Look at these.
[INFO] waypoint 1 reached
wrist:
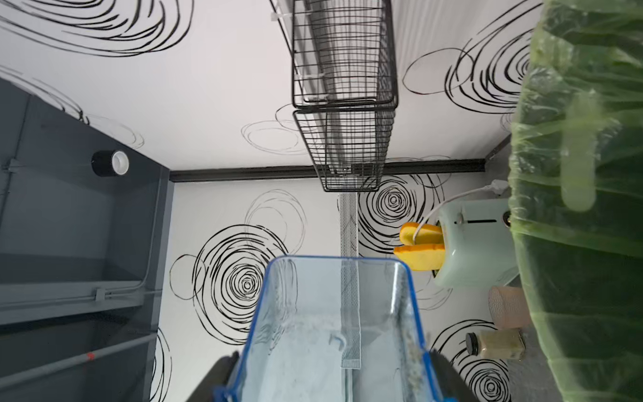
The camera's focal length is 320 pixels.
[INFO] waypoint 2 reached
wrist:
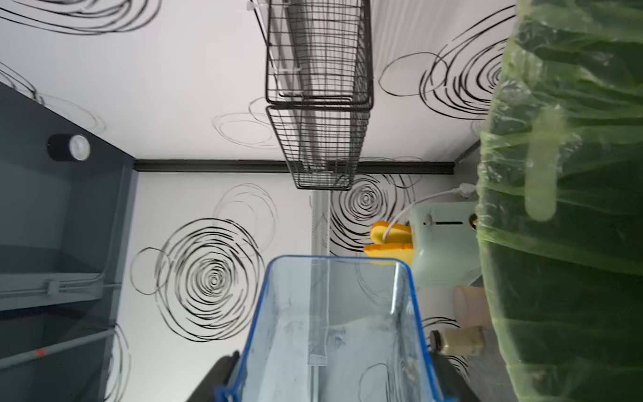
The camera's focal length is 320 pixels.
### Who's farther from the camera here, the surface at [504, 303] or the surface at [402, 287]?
surface at [504, 303]

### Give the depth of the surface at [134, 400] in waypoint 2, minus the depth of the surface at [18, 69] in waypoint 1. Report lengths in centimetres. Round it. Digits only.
34

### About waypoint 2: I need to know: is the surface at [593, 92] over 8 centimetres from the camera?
Yes

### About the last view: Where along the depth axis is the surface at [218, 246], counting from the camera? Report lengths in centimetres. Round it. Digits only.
93

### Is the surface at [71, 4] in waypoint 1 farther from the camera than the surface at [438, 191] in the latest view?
No

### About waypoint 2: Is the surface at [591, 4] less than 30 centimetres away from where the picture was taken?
Yes

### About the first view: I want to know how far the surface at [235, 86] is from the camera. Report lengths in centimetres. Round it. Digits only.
56

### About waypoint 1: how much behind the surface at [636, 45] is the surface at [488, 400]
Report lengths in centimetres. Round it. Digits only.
66

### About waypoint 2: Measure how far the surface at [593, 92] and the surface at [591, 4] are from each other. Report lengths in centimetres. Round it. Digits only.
4

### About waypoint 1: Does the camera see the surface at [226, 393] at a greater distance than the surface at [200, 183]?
No

